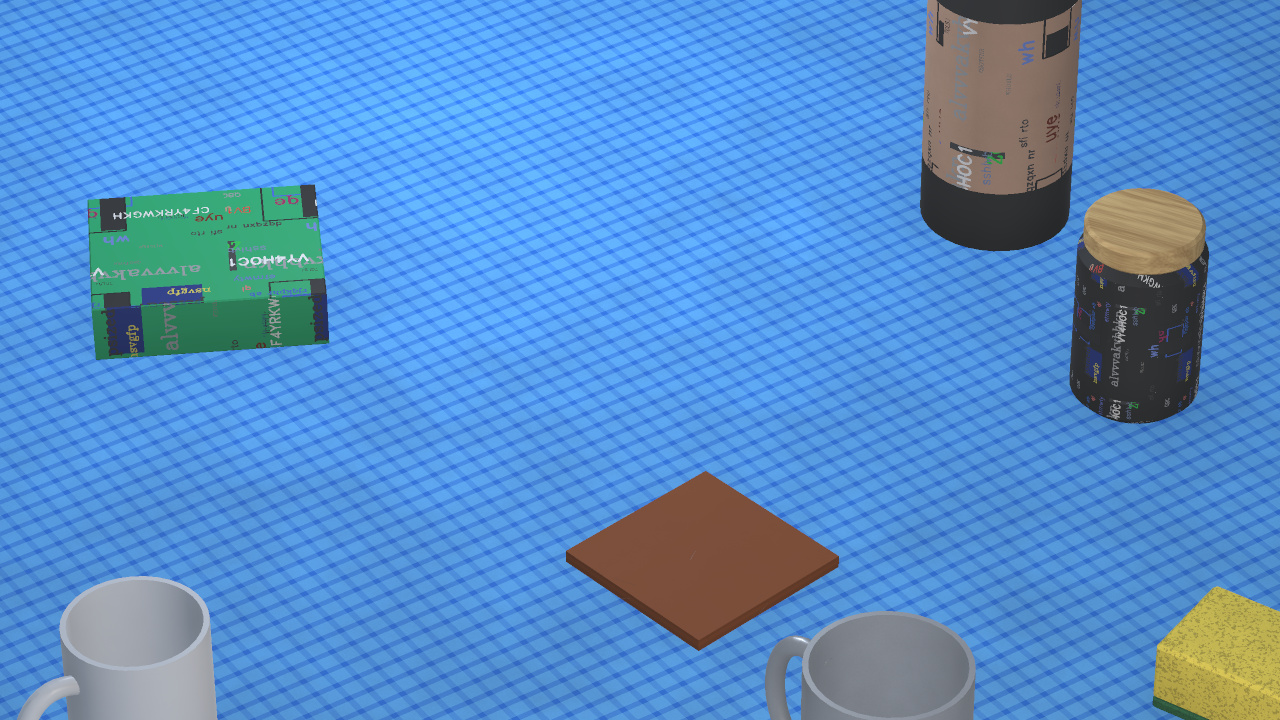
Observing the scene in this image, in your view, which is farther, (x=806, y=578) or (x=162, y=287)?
(x=162, y=287)

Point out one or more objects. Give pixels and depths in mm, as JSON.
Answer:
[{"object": "tile", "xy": [702, 560], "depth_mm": 2516}]

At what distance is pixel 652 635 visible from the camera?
8.127ft

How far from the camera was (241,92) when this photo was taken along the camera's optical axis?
2.903 metres

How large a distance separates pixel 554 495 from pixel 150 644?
0.295 meters

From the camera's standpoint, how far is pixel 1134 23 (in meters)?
2.963

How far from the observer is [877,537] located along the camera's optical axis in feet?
8.344

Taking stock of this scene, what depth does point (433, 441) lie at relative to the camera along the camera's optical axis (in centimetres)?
261.4

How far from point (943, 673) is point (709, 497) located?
28.1 centimetres

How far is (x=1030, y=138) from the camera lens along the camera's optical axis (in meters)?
2.718

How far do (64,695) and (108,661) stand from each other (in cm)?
6.6

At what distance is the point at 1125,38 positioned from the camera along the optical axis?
294.9cm

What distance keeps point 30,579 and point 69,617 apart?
0.656ft

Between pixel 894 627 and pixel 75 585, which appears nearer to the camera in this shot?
pixel 894 627

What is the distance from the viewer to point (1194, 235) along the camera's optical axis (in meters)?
2.568

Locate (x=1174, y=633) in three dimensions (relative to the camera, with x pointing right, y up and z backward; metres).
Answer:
(0.272, -0.139, -2.412)

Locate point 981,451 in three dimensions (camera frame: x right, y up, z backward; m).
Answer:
(0.188, -0.050, -2.605)

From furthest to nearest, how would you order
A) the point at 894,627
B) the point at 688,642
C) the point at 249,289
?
the point at 249,289 > the point at 688,642 > the point at 894,627
